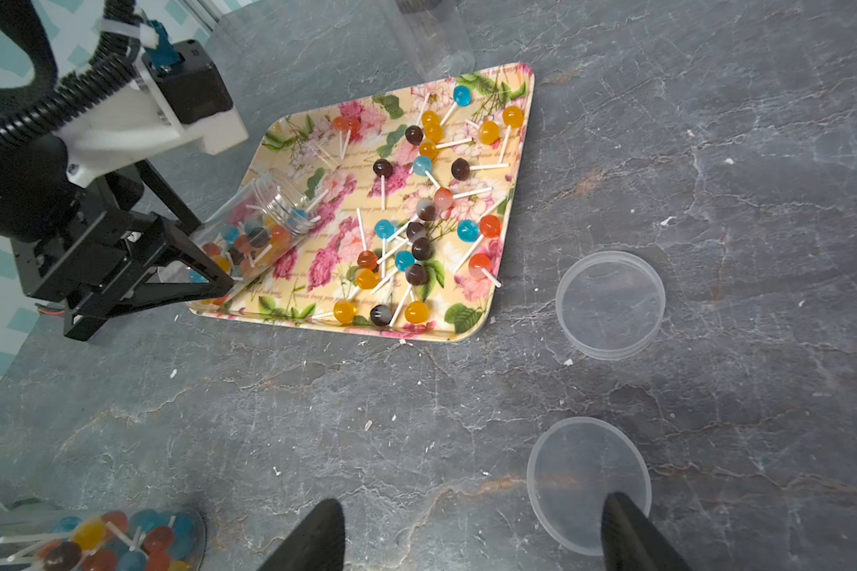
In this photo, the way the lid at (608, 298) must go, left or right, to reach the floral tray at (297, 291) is left.
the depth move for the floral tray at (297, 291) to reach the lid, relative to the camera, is closer
